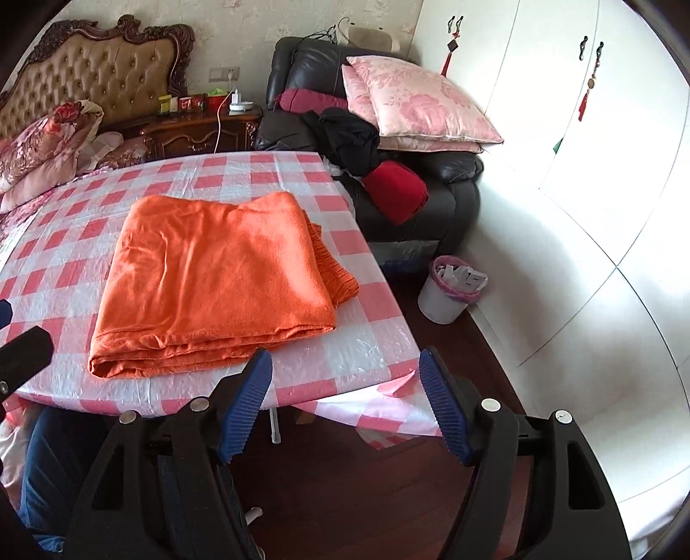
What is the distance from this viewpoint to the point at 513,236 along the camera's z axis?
0.84 metres

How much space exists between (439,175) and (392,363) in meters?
0.88

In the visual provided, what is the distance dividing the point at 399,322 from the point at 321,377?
11.1 cm

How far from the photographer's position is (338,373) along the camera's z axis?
9.47 inches

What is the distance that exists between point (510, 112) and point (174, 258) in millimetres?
1129

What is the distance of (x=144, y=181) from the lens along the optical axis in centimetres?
40.8

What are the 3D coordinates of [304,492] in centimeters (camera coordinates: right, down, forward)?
(-11.8, 57.6, 56.9)

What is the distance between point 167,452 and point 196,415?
17 millimetres

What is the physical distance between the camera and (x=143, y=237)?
281 mm

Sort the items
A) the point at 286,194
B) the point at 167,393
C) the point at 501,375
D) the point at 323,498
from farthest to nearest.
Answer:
the point at 501,375
the point at 323,498
the point at 286,194
the point at 167,393

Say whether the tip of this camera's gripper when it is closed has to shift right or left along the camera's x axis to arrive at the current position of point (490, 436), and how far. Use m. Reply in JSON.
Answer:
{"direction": "right", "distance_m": 0.039}

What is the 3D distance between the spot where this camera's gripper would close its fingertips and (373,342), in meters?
0.15

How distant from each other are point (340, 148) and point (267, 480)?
1.00 m

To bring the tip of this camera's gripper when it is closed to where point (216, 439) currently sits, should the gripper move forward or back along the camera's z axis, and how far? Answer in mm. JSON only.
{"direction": "back", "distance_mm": 69}

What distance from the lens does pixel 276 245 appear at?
11.79 inches

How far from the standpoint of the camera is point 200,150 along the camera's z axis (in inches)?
36.23

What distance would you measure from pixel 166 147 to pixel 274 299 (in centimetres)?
109.9

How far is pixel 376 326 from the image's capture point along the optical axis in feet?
0.94

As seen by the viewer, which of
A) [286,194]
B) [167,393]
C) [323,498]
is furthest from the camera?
[323,498]

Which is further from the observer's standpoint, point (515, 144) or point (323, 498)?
point (515, 144)

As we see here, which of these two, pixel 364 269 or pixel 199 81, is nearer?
pixel 364 269

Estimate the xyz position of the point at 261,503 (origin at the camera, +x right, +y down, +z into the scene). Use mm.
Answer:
(-233, 599, 517)

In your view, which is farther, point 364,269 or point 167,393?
point 364,269

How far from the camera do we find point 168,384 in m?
0.20

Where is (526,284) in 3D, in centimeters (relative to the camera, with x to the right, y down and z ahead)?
(65.5, -0.2, 80.8)

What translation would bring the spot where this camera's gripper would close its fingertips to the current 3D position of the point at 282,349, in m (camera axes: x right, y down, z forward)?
(-0.062, 0.025, 0.116)

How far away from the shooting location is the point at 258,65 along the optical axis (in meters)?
1.02
